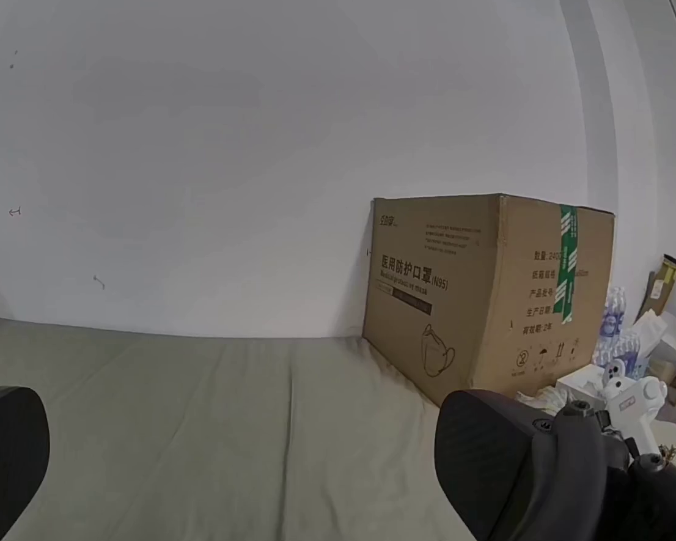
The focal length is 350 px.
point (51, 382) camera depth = 57.8 cm
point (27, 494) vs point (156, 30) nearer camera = Point (27, 494)
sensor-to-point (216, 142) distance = 98.4 cm
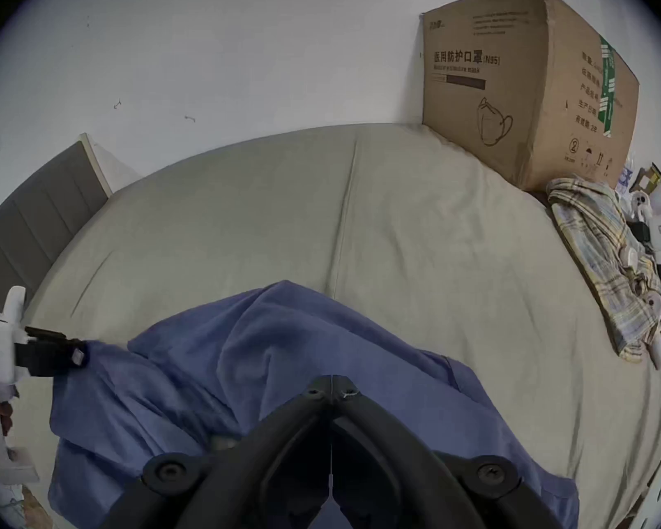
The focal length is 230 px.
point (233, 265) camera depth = 27.4 cm
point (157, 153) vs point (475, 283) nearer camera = Point (475, 283)
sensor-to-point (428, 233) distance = 28.4 cm
